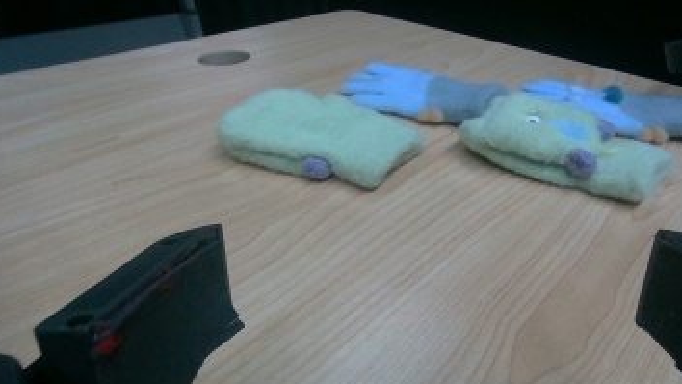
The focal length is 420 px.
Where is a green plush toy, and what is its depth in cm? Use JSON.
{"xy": [546, 139], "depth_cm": 23.7}
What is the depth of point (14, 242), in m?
0.19
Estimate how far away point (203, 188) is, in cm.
22.9
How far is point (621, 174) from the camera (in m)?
0.23
